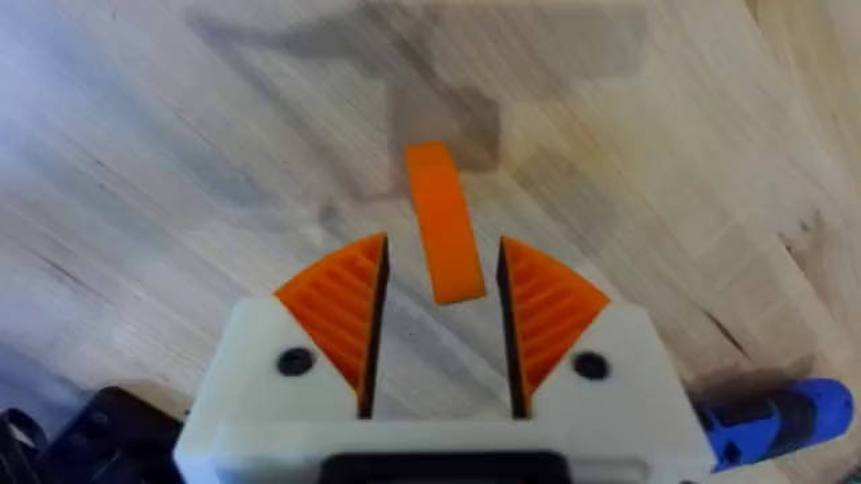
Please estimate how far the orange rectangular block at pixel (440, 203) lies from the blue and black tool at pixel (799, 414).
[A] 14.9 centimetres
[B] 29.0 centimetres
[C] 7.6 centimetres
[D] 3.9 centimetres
B
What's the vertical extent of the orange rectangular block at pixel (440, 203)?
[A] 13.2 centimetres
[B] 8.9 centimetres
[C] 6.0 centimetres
B
